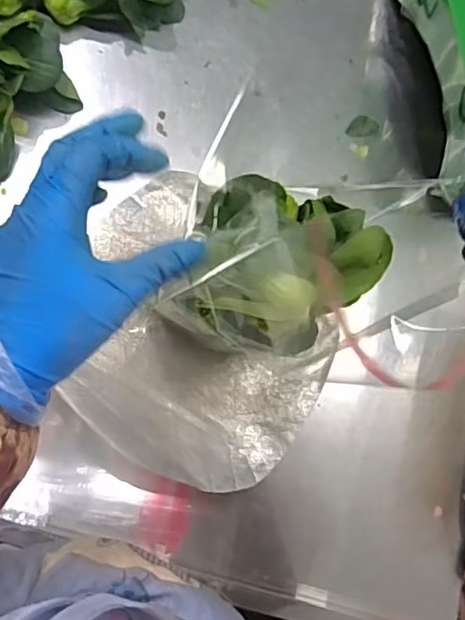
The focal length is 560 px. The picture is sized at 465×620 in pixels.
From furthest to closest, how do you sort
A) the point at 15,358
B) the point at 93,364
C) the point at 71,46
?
the point at 71,46 → the point at 93,364 → the point at 15,358

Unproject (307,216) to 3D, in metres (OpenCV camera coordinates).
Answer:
(0.056, -0.072, 0.448)

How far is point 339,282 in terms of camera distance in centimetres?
39.1

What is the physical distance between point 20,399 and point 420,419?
44.3cm

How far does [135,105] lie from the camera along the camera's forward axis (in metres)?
0.54

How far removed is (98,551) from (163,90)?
1.406ft

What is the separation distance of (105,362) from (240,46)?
352 mm

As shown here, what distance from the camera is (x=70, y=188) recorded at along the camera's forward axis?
0.24 meters

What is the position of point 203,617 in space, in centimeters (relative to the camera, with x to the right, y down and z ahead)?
(-2.1, 21.7, 38.4)

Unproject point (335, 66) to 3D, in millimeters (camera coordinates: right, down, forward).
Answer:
(102, -252, 608)

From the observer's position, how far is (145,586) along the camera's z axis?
1.226 feet

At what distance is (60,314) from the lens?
0.753 ft

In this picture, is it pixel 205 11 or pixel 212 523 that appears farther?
pixel 205 11

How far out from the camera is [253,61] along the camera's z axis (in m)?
0.59

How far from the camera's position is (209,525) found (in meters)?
0.48

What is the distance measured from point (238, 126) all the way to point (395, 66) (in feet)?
0.63

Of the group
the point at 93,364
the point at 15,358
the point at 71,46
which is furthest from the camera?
the point at 71,46

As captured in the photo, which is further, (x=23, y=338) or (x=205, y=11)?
(x=205, y=11)

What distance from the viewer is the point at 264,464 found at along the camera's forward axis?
0.51 m

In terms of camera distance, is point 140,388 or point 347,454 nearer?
point 140,388

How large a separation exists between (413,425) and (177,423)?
0.784ft

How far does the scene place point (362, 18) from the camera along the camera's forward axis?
631 mm

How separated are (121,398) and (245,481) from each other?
13.3cm
